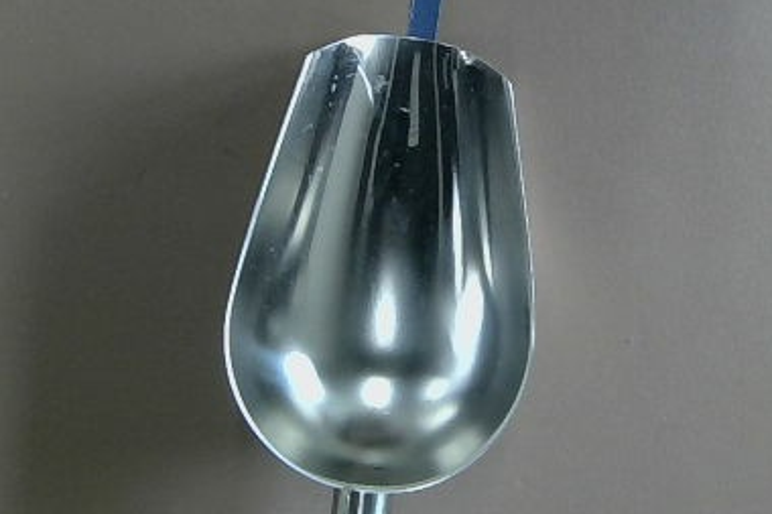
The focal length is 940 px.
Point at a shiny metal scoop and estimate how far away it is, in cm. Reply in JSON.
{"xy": [382, 293], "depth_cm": 29.9}
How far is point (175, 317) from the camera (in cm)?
33.5
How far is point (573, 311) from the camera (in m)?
0.335
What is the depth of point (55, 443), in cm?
33.7
